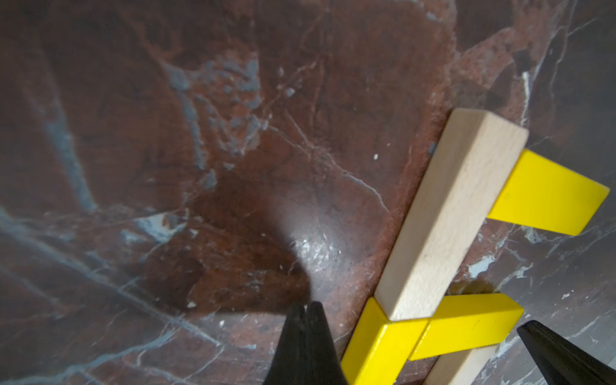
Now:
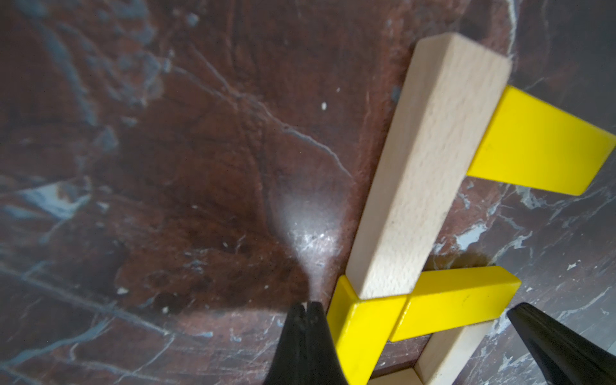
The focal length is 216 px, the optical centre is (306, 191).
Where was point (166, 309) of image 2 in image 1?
[222, 322]
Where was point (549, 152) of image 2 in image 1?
[554, 200]
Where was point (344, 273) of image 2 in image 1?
[373, 296]
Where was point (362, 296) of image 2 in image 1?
[392, 318]
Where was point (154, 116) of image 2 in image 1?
[247, 162]
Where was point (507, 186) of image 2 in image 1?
[516, 225]
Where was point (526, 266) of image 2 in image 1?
[526, 294]
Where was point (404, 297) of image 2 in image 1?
[426, 320]
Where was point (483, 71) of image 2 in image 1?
[507, 138]
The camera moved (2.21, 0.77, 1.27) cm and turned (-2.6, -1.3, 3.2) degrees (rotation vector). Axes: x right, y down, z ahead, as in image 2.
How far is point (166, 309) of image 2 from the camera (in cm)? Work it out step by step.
Same point in image 1: (222, 322)
Lens distortion: small, but non-square pixels can throw off triangulation
Depth by eye ≈ 8.0 cm
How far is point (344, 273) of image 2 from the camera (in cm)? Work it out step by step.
Same point in image 1: (373, 296)
Lens distortion: small, but non-square pixels can throw off triangulation
Depth by eye ≈ 10.1 cm
